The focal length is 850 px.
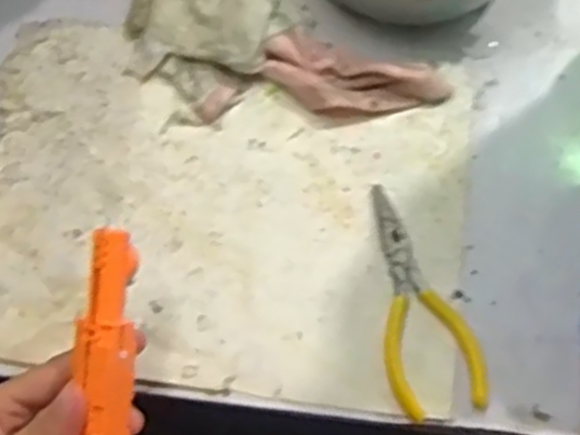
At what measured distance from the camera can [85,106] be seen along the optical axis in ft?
1.616

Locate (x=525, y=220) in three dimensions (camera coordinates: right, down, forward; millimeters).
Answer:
(130, 2, 476)

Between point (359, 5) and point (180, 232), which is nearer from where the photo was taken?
point (180, 232)

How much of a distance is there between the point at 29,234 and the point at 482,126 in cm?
26.1

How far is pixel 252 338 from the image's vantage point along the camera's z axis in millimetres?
442

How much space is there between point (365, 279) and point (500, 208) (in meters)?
0.087

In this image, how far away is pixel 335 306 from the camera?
1.490ft

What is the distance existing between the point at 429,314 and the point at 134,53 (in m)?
0.227

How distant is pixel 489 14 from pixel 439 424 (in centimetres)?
25.0

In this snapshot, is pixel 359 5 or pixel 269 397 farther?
pixel 359 5

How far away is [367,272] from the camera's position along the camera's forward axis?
0.463m

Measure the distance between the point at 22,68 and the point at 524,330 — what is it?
31.9cm

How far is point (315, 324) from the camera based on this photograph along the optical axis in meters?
0.450

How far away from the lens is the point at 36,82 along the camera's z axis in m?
0.496

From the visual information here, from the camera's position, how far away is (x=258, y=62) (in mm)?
490

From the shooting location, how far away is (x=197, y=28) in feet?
1.622

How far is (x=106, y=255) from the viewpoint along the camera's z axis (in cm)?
36.3

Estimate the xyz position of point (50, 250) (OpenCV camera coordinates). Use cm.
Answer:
(-12.9, 1.8, 45.8)

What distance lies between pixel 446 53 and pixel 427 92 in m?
0.034

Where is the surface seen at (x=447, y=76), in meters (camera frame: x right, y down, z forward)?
(0.092, -0.082, 0.506)

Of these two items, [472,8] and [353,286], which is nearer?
[353,286]
